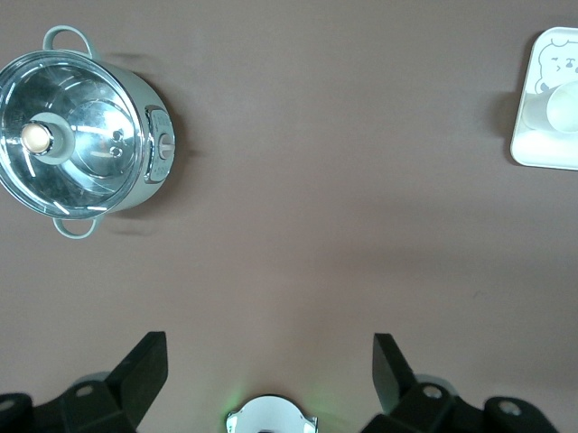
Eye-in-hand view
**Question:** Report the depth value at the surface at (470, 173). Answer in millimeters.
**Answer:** 620 millimeters

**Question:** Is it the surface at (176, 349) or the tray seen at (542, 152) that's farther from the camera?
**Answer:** The surface at (176, 349)

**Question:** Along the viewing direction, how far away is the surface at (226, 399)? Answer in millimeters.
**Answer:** 737 millimeters

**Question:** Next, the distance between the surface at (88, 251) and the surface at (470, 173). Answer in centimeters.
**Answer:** 74 centimeters

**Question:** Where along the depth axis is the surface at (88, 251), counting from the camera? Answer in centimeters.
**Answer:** 68 centimeters

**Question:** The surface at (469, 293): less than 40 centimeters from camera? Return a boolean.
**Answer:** False

